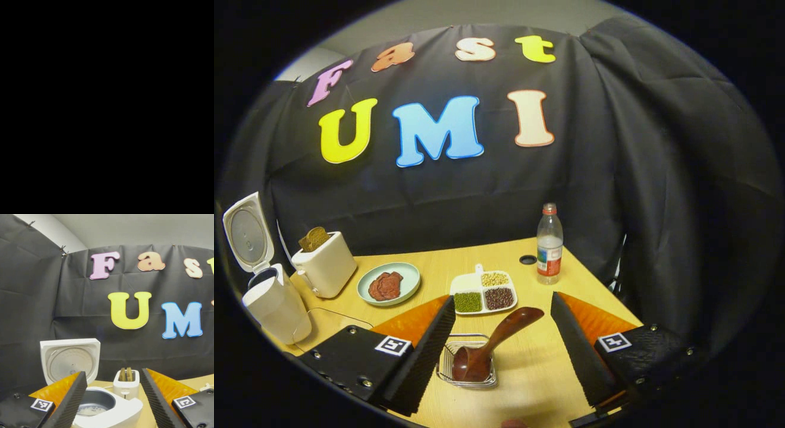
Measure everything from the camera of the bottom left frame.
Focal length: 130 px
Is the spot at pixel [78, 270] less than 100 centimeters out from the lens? yes
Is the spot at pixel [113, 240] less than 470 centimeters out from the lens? yes
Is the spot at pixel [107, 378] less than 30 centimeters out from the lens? no
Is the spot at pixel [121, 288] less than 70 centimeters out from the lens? yes
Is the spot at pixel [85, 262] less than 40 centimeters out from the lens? no
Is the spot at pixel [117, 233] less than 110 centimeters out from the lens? no
